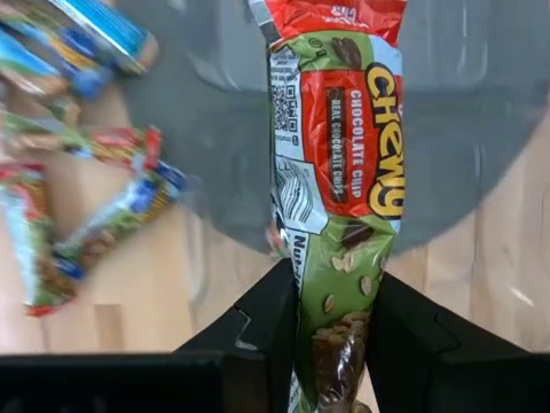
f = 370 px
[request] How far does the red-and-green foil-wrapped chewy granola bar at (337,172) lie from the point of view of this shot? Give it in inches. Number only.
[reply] 3.0
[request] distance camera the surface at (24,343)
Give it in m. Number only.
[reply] 0.345
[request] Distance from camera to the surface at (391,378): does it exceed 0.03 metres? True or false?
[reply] True
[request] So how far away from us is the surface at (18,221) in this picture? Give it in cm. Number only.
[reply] 30.8
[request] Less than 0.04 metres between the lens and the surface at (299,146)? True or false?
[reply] False
